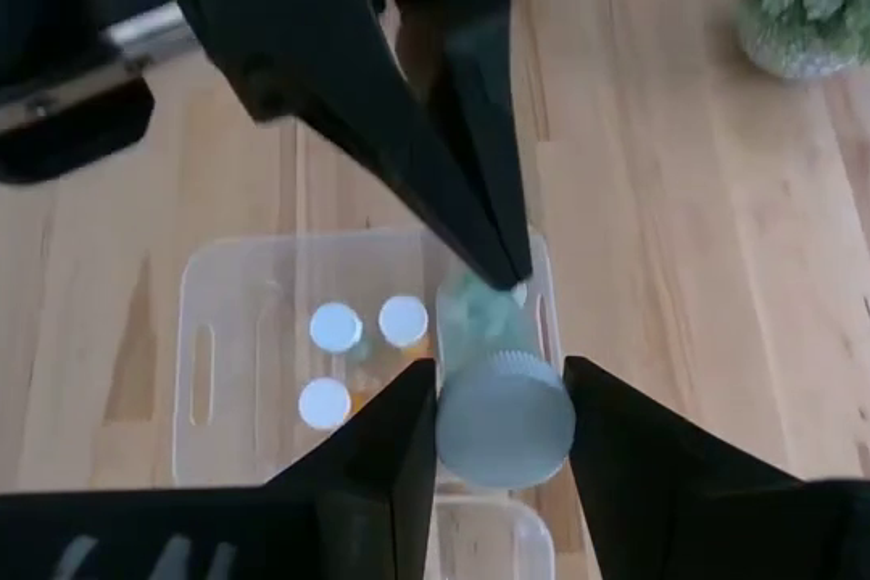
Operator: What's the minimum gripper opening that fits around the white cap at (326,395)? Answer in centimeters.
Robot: 2.7 cm.
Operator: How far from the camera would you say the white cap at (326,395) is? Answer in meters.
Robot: 0.273 m.
